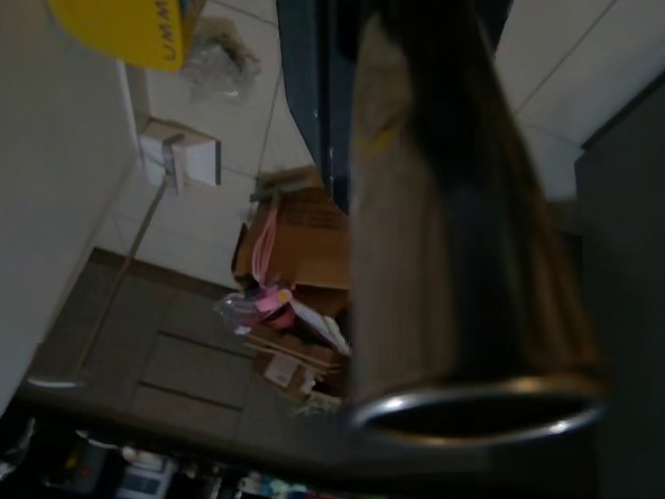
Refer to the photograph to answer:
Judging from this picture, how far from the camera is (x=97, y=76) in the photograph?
90.0cm

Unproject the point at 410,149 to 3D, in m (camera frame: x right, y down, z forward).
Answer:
(0.011, -0.015, 0.065)

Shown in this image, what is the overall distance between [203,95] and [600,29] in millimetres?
790

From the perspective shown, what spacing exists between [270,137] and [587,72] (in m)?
0.734

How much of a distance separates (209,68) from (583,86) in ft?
2.518

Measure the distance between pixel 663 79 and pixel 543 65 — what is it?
22.2 centimetres

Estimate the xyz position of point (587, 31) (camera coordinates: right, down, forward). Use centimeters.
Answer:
(46.4, -39.7, 81.3)

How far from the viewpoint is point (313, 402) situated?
4.729 feet

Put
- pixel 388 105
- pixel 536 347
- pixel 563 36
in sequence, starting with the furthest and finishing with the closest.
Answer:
pixel 563 36 → pixel 388 105 → pixel 536 347

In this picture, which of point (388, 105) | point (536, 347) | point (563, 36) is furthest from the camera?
point (563, 36)

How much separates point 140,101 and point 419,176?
122.1 centimetres

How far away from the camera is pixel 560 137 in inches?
39.33

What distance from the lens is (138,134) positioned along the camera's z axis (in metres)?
1.168

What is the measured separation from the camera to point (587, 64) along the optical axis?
85.7cm

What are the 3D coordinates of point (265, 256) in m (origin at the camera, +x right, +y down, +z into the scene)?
(-0.180, 0.018, 1.179)

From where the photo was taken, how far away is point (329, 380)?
1.395 m

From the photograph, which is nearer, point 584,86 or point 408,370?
point 408,370

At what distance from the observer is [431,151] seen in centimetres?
6.3

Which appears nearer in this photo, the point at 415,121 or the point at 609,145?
the point at 415,121

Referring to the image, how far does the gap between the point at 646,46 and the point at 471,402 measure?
3.357 ft

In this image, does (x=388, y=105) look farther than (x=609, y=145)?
No

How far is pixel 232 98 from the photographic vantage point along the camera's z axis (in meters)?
0.993

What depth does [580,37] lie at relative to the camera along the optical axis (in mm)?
822
